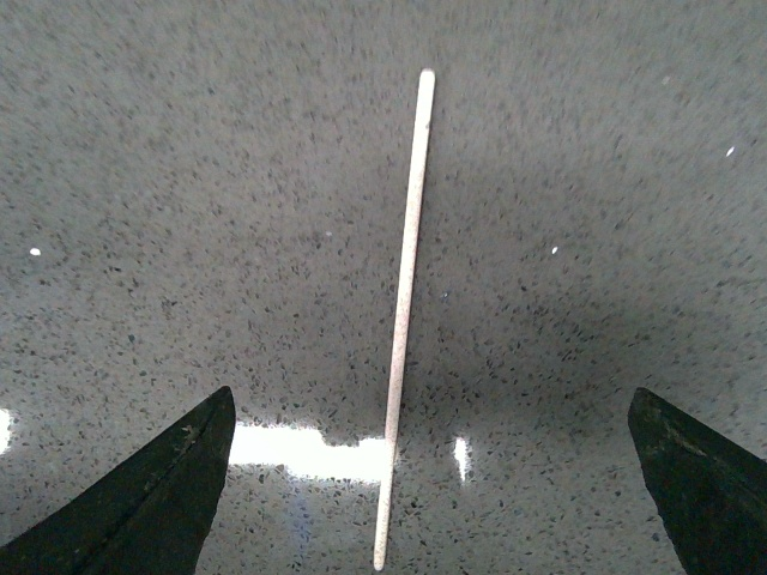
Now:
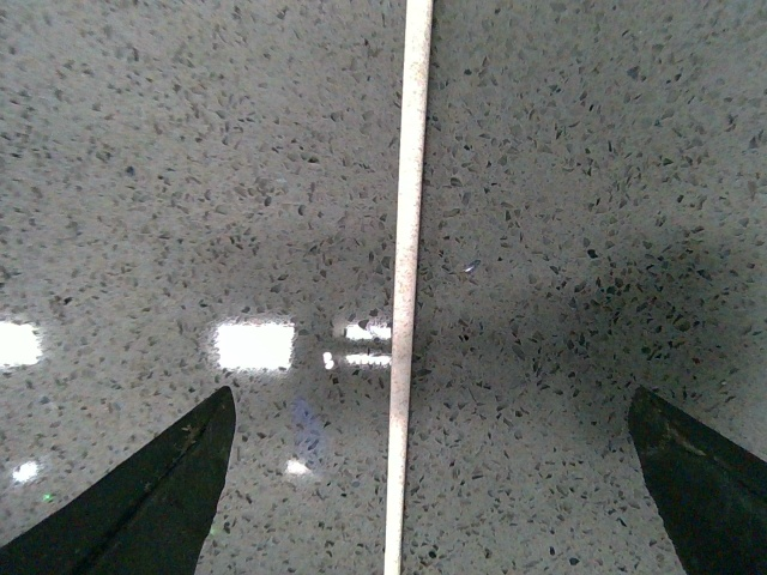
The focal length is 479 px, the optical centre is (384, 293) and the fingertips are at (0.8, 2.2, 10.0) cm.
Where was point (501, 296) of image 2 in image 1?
[466, 313]
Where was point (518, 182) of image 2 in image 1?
[477, 242]
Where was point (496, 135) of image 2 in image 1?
[464, 214]
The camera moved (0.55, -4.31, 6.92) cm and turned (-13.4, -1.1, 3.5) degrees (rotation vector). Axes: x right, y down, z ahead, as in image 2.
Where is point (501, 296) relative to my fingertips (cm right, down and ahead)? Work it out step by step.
Same point in image 1: (466, 313)
Lens distortion: small
Corrected for the turn = (466, 313) rotated by (13.4, 1.1, -3.5) degrees = (475, 194)
Parallax in y = 194 − 296 = -102 px
Pixels from centre = 194 − 293 = -99 px
Depth = (focal length × move down − pixels from centre × move ahead) / parallax = (479 × (-4.31) − (-99) × 6.92) / (-102) = (-2064.49 − (-685.08)) / (-102) = -1379.41 / (-102) = 13.5 cm
Right of the camera = (x − centre x) × depth / focal length = (501 − 384) × 13.5 / 479 = 3.3 cm
Down from the camera = (y − centre y) × depth / focal length = (296 − 293) × 13.5 / 479 = 0.1 cm
From the fingertips = (right, down, depth) − fingertips = (3.3, 0.1, 13.5) − (0.8, 2.2, 10.0) = (2.5, -2.1, 3.5) cm
Would closing now pinch that exact spot? no
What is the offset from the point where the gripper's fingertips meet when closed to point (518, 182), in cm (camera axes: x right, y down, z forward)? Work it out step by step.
Same point in image 1: (477, 242)
Lens distortion: small
Corrected for the turn = (477, 242) rotated by (13.4, 1.1, -3.5) degrees = (485, 117)
Parallax in y = 117 − 182 = -65 px
Pixels from centre = 117 − 293 = -176 px
Depth = (focal length × move down − pixels from centre × move ahead) / parallax = (479 × (-4.31) − (-176) × 6.92) / (-65) = (-2064.49 − (-1217.92)) / (-65) = -846.57 / (-65) = 13.0 cm
Right of the camera = (x − centre x) × depth / focal length = (518 − 384) × 13.0 / 479 = 3.6 cm
Down from the camera = (y − centre y) × depth / focal length = (182 − 293) × 13.0 / 479 = -3.0 cm
From the fingertips = (right, down, depth) − fingertips = (3.6, -3.0, 13.0) − (0.8, 2.2, 10.0) = (2.8, -5.2, 3.0) cm
Would closing now pinch that exact spot? no
